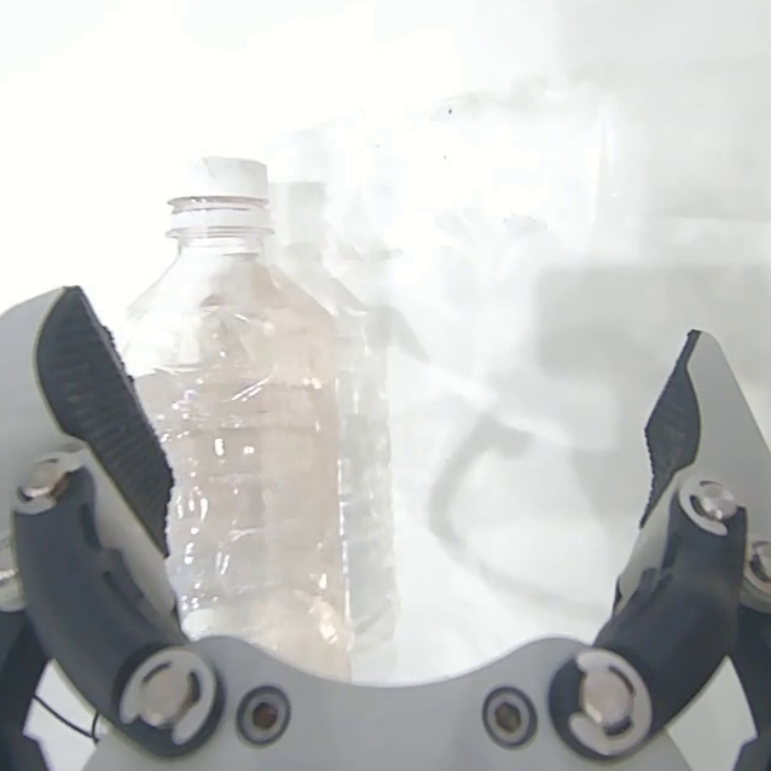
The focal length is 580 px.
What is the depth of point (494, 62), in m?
0.178
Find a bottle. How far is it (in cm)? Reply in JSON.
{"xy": [302, 203], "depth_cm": 20.0}
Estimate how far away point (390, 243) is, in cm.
19.3
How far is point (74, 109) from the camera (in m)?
0.223
